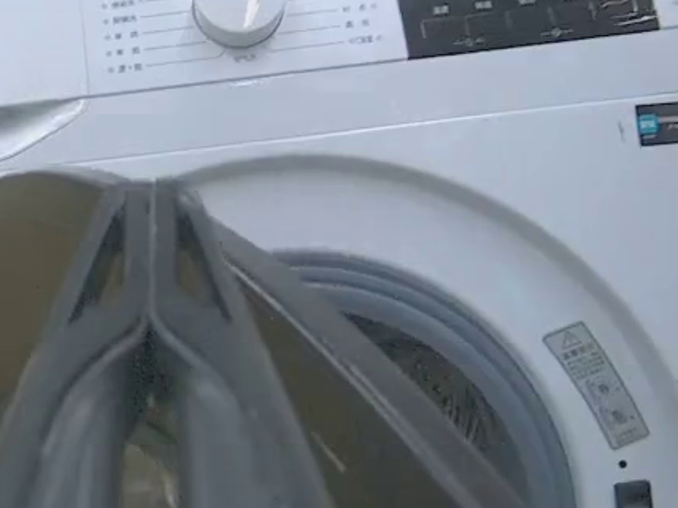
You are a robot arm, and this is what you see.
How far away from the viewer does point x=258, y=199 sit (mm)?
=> 478 mm.
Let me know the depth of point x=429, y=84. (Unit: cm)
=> 48 cm.
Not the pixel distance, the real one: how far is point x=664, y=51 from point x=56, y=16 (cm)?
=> 37 cm.
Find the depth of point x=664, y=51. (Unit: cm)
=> 50 cm.
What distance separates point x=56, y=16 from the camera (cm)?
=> 45 cm.
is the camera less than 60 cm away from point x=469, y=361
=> Yes.
